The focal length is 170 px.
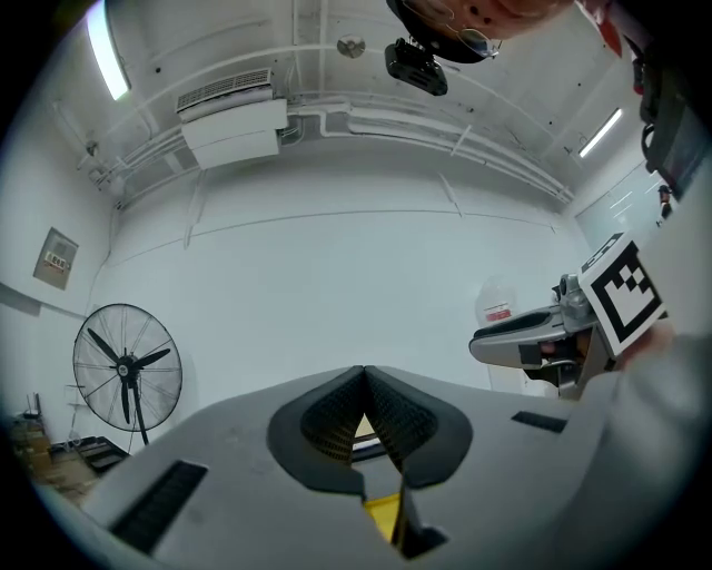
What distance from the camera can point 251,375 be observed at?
0.794 metres

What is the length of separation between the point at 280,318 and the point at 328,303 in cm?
29.7

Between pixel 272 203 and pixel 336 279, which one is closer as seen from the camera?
pixel 336 279

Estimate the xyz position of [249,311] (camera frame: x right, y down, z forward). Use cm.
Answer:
(-65.6, 15.8, 90.7)

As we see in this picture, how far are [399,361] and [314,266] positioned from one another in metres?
0.782

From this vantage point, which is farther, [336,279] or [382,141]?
[382,141]

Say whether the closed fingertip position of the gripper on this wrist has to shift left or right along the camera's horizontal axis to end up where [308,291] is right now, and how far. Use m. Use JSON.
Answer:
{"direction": "left", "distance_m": 0.309}

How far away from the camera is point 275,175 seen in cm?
131.1

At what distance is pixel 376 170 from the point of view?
1.463 metres

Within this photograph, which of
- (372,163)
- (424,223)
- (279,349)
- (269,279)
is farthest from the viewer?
(372,163)

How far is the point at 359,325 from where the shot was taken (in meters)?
0.963

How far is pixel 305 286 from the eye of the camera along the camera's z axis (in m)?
1.000

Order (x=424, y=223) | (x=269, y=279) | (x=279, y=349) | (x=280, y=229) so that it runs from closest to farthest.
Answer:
1. (x=279, y=349)
2. (x=269, y=279)
3. (x=280, y=229)
4. (x=424, y=223)

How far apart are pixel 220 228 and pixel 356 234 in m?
1.073

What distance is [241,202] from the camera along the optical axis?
3.841ft

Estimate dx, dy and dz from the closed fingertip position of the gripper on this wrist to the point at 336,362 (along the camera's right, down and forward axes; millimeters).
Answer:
(-130, 378, 771)

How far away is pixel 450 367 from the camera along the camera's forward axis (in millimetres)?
929

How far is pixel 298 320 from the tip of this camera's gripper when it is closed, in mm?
906

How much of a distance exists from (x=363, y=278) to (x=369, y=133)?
121.3cm

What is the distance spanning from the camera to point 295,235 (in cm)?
111.1

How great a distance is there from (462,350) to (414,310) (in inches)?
17.19

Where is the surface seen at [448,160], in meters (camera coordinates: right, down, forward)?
(1.200, -1.651, 1.772)

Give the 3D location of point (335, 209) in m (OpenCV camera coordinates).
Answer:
(-0.178, -0.582, 1.227)

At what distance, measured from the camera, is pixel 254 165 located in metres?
1.350

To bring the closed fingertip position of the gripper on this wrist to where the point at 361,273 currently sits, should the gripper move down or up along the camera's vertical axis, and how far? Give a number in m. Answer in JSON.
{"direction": "up", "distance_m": 0.129}

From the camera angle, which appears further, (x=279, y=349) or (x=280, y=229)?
(x=280, y=229)

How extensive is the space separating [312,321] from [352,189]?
111.7cm
